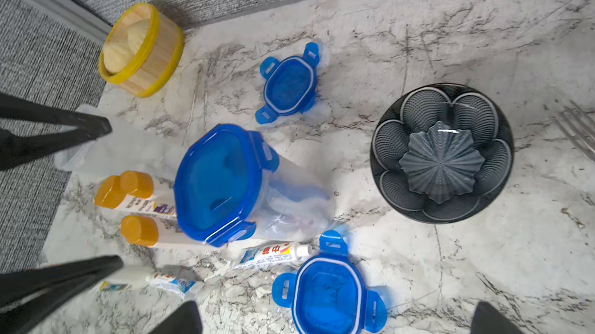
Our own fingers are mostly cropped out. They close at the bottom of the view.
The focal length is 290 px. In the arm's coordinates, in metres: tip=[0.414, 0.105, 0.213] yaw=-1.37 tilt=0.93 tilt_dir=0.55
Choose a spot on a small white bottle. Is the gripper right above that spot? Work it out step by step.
Small white bottle: at (138, 193)
Spot straight below the gripper: (430, 297)
Gap right in the image ~ -0.282 m
Gap up in the image ~ 0.094 m
Image right, in the arm's axes = (cos(yaw), sin(yaw)) = (cos(-1.37), sin(-1.37)) = (0.199, -0.980)
Image up, in the arm's axes = (-sin(yaw), cos(yaw)) = (0.980, 0.199)
Move = gap right * image right + gap up * image up = -0.282 * (0.199, -0.980) + 0.094 * (0.980, 0.199) = (0.036, 0.295) m
New position = tip + move = (0.414, 0.105) + (0.036, 0.295) = (0.450, 0.400) m
Length of the move = sqrt(0.036**2 + 0.295**2) = 0.297 m
Lined up (within 0.02 m)? 0.297 >= 0.02, so no
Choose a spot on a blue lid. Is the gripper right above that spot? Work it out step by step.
Blue lid: at (217, 184)
Spot straight below the gripper: (430, 297)
Gap right in the image ~ -0.133 m
Gap up in the image ~ 0.077 m
Image right, in the arm's axes = (cos(yaw), sin(yaw)) = (cos(-1.37), sin(-1.37)) = (0.199, -0.980)
Image up, in the arm's axes = (-sin(yaw), cos(yaw)) = (0.980, 0.199)
Move = gap right * image right + gap up * image up = -0.133 * (0.199, -0.980) + 0.077 * (0.980, 0.199) = (0.049, 0.146) m
New position = tip + move = (0.414, 0.105) + (0.049, 0.146) = (0.463, 0.251) m
Length of the move = sqrt(0.049**2 + 0.146**2) = 0.154 m
Lined up (within 0.02 m)? 0.154 >= 0.02, so no
